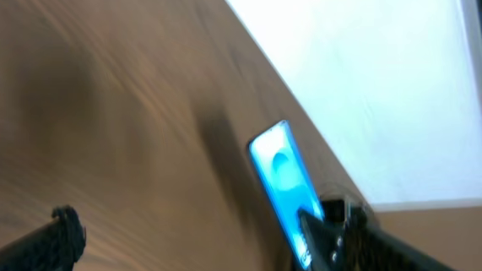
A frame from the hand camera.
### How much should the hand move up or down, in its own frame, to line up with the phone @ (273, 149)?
8.7cm down

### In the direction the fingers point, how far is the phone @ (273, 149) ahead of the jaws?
~22.2cm

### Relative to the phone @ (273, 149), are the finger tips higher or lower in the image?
lower

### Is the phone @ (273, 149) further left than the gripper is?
no

